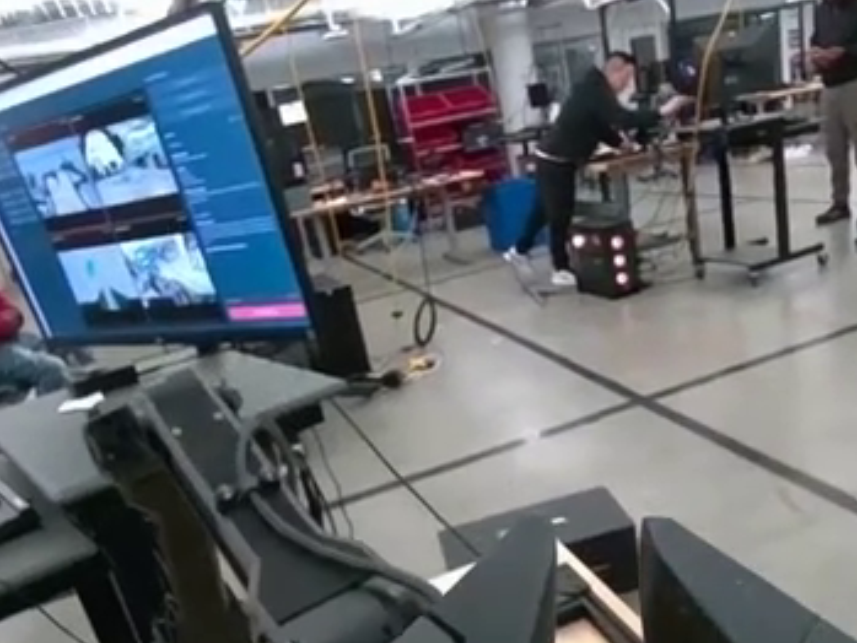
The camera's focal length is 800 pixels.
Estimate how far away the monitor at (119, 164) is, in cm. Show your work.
Actual size ~ 41.2 cm
Edges: (78, 55), (186, 342)
Apparent size = sqrt((186 - 78)**2 + (342 - 55)**2) = 307 px
Depth = focal length * actual size / apparent size = 800 * 41.2 / 307 = 107.4 cm
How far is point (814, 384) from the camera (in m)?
3.529
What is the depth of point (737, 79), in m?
4.912
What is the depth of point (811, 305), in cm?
451.2
